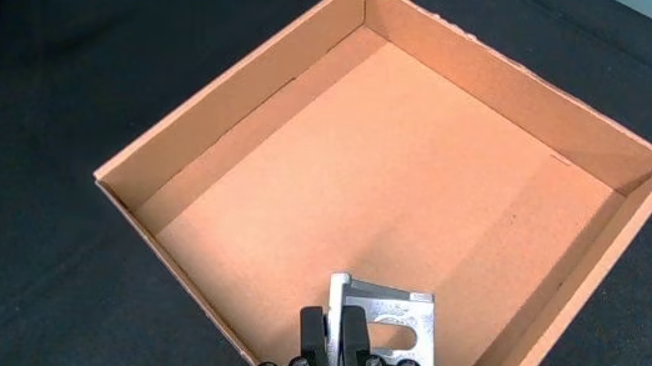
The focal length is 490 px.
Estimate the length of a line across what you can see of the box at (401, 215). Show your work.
Actual size ≈ 19.9 cm
Edges: (219, 77), (559, 334)
Size in the image = √((559 - 219)² + (334 - 77)²) = 426 px
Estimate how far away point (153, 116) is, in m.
0.312
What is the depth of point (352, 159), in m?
0.283
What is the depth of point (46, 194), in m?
0.287
